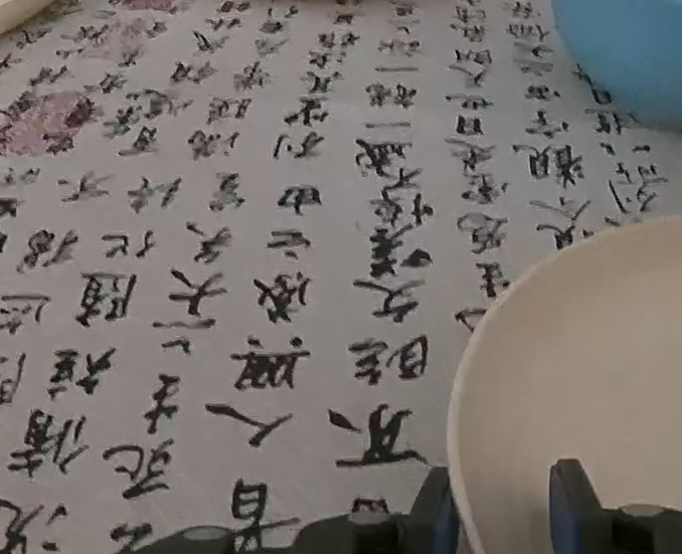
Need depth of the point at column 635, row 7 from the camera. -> 27.3 centimetres
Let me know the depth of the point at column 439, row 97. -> 34.8 centimetres
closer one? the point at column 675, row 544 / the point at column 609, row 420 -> the point at column 675, row 544
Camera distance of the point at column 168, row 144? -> 31.7 centimetres
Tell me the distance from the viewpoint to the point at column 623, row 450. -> 18.8 centimetres
